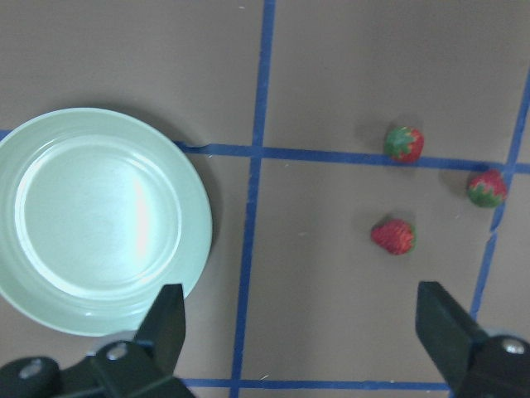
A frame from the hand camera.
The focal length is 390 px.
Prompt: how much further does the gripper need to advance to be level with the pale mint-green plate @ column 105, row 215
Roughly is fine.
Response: 18 cm ahead.

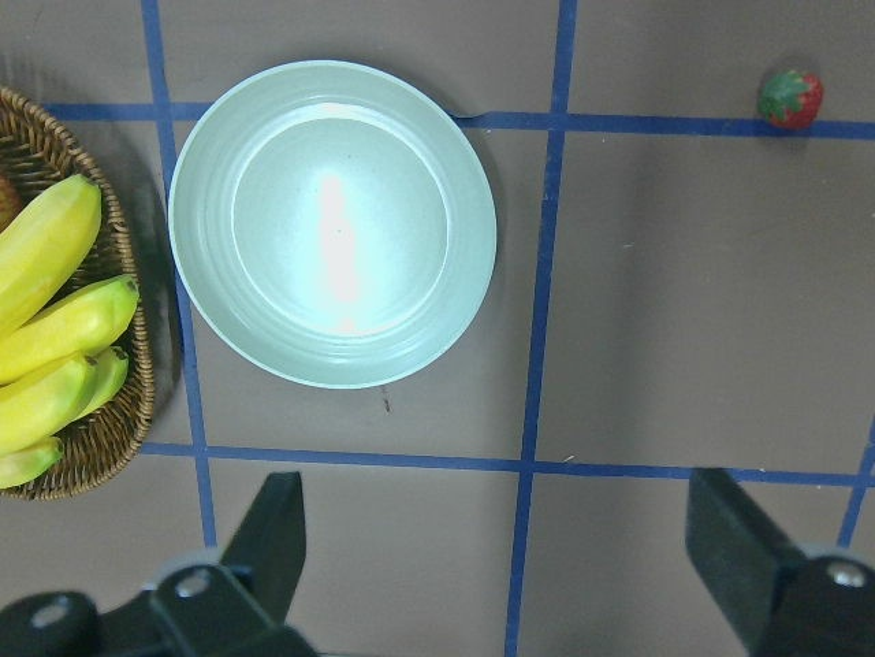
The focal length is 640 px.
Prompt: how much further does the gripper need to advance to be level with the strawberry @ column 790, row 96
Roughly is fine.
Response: 22 cm ahead.

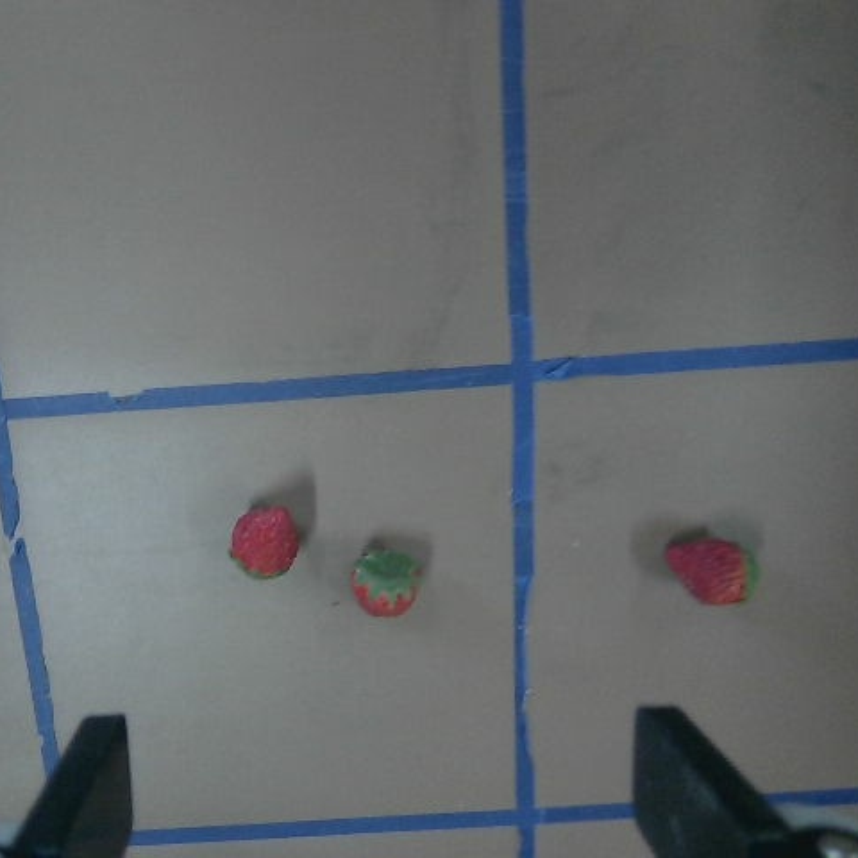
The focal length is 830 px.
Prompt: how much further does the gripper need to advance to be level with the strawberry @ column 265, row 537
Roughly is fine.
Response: 21 cm ahead.

